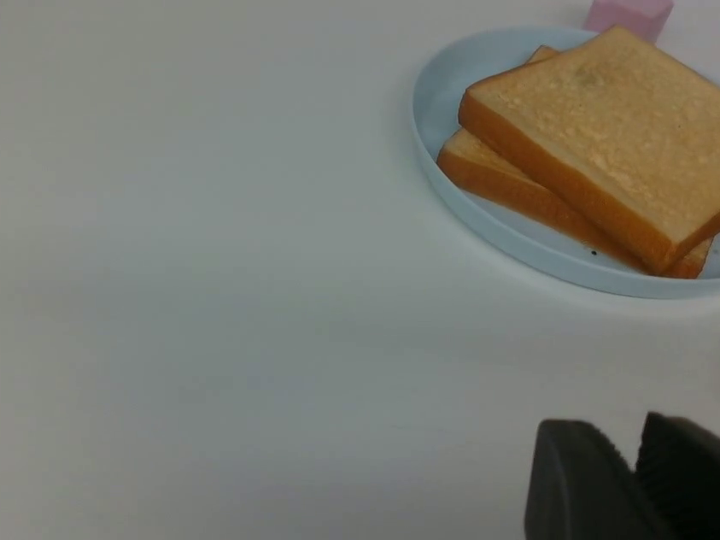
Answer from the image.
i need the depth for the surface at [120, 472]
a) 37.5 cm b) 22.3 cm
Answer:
b) 22.3 cm
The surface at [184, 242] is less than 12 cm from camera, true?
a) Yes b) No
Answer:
b) No
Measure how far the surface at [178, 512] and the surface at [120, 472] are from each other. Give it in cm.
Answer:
2.1 cm.
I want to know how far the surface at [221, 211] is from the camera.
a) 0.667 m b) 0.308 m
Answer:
b) 0.308 m
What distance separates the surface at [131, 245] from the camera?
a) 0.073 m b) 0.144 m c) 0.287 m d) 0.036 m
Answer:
c) 0.287 m
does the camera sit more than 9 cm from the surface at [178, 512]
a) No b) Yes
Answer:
b) Yes
